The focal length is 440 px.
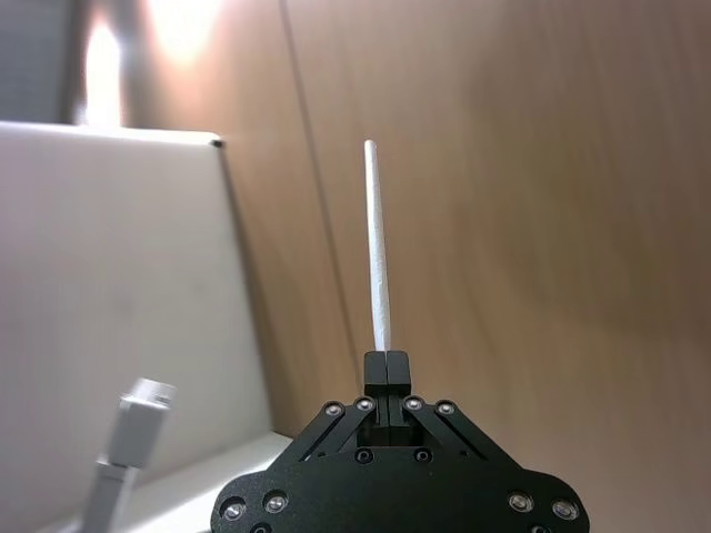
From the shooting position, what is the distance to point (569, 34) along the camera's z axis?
0.354 metres

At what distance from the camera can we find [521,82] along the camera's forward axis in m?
0.395

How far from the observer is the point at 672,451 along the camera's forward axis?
1.169ft

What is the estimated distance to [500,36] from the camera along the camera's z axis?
402 millimetres

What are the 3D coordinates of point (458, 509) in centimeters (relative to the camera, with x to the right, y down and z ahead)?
(2.3, 5.7, 10.1)

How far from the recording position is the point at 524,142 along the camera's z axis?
403 mm

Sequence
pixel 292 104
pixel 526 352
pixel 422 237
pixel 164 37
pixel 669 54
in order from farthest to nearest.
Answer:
pixel 164 37 → pixel 292 104 → pixel 422 237 → pixel 526 352 → pixel 669 54

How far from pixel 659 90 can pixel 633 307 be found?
0.550 feet

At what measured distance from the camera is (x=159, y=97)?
94.8cm

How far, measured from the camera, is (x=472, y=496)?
0.104 m

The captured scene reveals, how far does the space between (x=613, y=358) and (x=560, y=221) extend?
0.128 meters

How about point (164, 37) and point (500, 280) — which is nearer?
point (500, 280)

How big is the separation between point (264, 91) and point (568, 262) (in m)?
0.515

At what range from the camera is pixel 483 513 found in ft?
0.327

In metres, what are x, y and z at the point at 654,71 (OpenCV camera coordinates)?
(0.216, -0.142, 0.314)

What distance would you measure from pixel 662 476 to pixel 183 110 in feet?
3.066

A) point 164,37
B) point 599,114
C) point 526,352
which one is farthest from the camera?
point 164,37

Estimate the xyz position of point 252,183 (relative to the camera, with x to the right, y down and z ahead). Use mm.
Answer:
(-181, -143, 752)

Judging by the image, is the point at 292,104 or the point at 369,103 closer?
the point at 369,103

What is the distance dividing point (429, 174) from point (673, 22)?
24.6 centimetres

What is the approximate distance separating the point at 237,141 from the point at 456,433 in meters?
0.720

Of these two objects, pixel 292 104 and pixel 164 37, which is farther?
pixel 164 37

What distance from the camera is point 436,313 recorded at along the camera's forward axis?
0.522 metres
